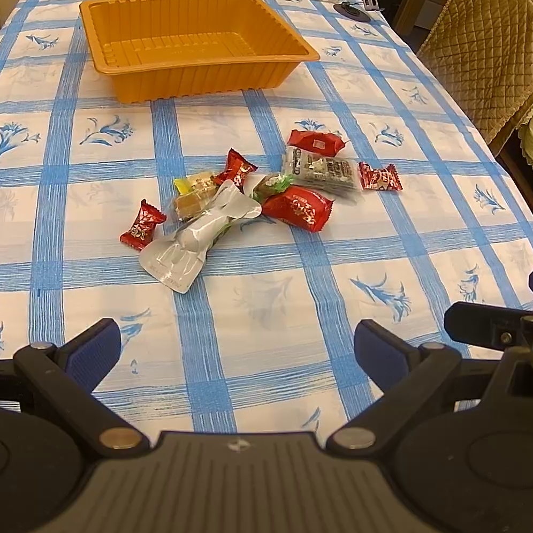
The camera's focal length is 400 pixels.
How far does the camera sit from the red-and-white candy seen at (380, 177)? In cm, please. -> 43.2 cm
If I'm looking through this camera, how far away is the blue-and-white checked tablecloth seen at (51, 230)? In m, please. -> 0.328 m
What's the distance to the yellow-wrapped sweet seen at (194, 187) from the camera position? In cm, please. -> 37.4 cm
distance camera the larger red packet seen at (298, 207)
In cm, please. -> 35.9 cm
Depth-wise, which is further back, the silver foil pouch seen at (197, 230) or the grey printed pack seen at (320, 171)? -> the grey printed pack
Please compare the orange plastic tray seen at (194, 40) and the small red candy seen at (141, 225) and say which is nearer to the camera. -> the small red candy
